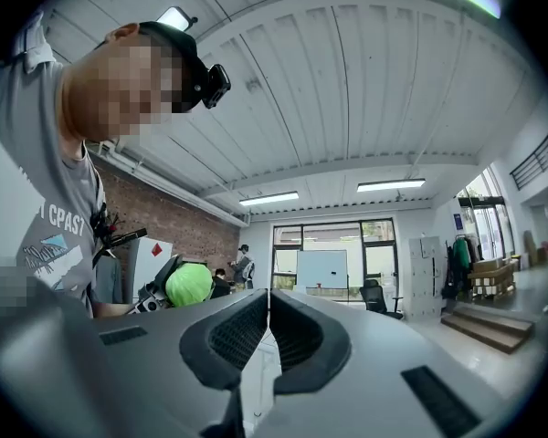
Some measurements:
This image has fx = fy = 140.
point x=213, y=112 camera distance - 1.27 m.
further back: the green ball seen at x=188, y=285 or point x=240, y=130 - Point x=240, y=130.
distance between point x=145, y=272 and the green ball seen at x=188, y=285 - 2.07 m.
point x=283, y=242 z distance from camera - 4.23 m.
